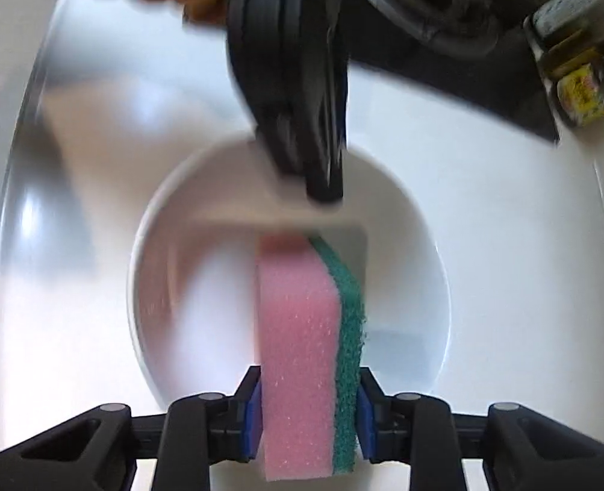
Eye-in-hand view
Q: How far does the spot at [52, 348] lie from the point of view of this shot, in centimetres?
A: ~20.1 centimetres.
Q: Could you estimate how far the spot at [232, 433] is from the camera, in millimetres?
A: ~91 millimetres.
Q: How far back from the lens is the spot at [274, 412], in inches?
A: ~4.7 inches.
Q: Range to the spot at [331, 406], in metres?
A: ~0.119 metres.
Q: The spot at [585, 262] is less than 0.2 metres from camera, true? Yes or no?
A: No.
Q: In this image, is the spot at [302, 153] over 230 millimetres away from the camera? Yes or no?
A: No.
